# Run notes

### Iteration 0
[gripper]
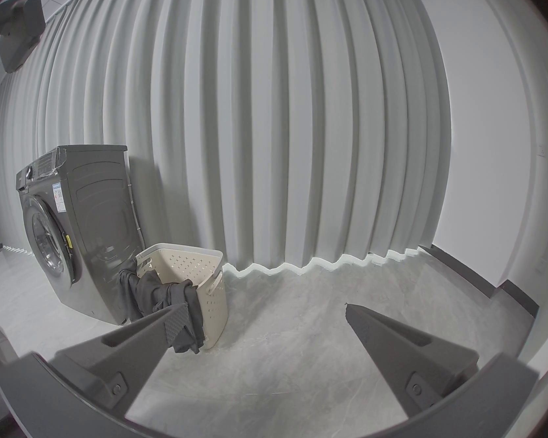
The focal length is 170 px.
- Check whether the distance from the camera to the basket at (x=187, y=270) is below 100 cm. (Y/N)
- Y

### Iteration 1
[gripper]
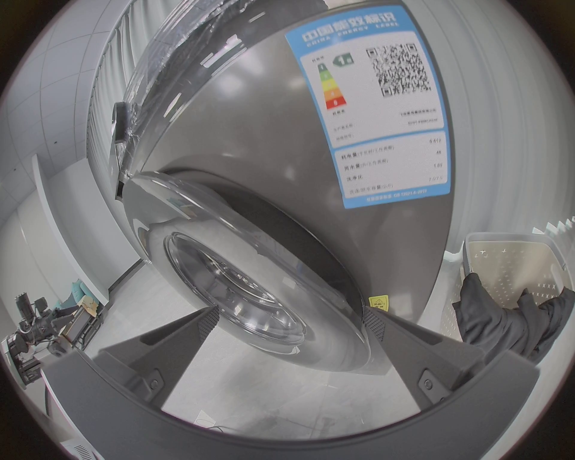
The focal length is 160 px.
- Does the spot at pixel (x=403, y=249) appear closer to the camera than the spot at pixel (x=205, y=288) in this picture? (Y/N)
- Y
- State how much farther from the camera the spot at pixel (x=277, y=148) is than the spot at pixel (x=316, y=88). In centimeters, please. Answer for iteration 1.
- 2.7 cm
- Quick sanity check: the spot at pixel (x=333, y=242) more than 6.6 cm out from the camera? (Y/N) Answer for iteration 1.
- Y
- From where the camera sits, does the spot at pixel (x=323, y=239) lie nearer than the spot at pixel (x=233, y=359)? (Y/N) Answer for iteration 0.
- N
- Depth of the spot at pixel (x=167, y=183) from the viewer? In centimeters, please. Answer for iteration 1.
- 8.6 cm
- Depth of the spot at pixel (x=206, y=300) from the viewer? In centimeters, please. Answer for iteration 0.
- 50.6 cm
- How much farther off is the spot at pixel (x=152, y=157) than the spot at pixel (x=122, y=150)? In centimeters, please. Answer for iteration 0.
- 22.6 cm
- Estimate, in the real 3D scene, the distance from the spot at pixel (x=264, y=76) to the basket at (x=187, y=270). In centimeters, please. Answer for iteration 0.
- 107.6 cm
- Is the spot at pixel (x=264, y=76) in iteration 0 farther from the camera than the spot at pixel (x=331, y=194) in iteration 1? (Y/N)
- Y
